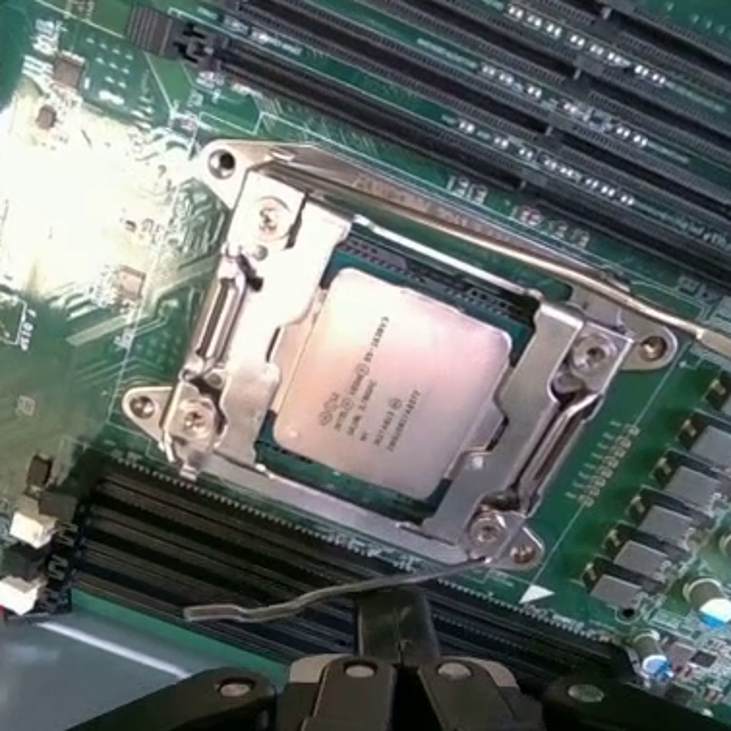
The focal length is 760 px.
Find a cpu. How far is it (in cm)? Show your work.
Location: (391, 385)
Edge pixels: (283, 342), (479, 425)
Apparent size = √((479 − 283)² + (425 − 342)²) = 213 px
True size ≈ 4.4 cm
Distance from the camera = focal length × true size ÷ apparent size = 760 × 4.4 ÷ 213 = 15.7 cm
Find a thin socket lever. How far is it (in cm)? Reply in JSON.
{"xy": [294, 604], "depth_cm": 18.3}
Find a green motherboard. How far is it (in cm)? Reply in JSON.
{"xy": [22, 215], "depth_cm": 15.3}
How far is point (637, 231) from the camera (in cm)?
14.3
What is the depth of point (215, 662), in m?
0.196
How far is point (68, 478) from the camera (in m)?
0.164
